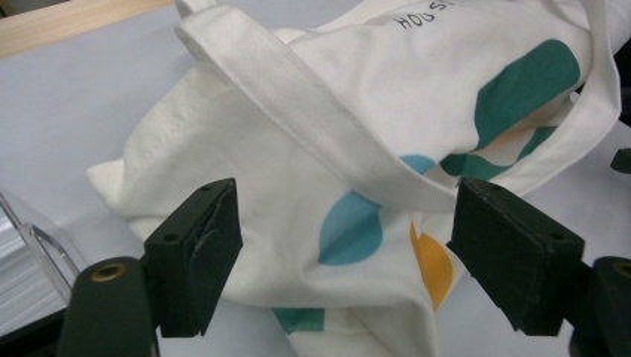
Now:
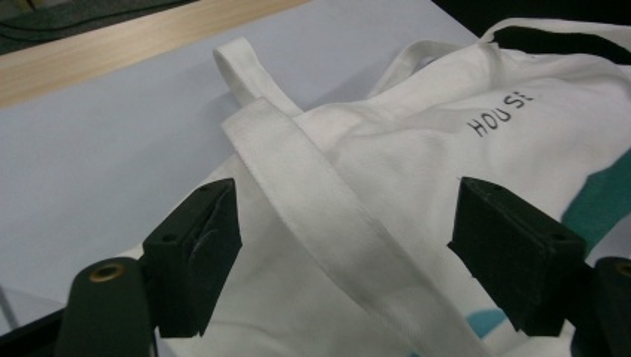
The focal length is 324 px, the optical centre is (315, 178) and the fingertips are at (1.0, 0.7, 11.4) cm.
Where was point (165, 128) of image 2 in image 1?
[135, 80]
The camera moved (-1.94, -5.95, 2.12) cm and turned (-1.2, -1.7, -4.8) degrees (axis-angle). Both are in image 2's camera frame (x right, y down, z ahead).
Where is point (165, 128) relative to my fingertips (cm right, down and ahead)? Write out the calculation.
Same point in image 1: (135, 80)
Lens distortion: small
Corrected for the turn = (135, 80) rotated by (1.2, 1.7, 4.8) degrees = (155, 60)
Parallax in y = 60 − 128 = -68 px
Pixels from centre = 60 − 178 = -118 px
Depth = (focal length × move down − pixels from centre × move ahead) / parallax = (324 × (-5.95) − (-118) × 2.12) / (-68) = (-1927.8 − (-250.16)) / (-68) = -1677.64 / (-68) = 24.7 cm
Right of the camera = (x − centre x) × depth / focal length = (165 − 315) × 24.7 / 324 = -11.4 cm
Down from the camera = (y − centre y) × depth / focal length = (128 − 178) × 24.7 / 324 = -3.8 cm
Offset = (right, down, depth) − fingertips = (-11.4, -3.8, 24.7) − (1.0, 0.7, 11.4) = (-12.4, -4.5, 13.3) cm
Would the fingertips close on that exact spot? no
